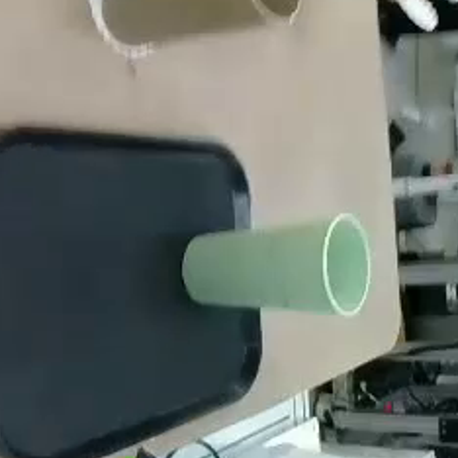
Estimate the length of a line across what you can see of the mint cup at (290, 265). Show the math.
Actual size ≈ 17.3 cm
Opposite edges: (183, 265), (368, 265)
Size in pixels = 368 - 183 = 185 px
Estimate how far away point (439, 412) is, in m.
2.64
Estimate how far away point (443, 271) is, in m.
2.55
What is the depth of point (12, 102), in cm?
49.9
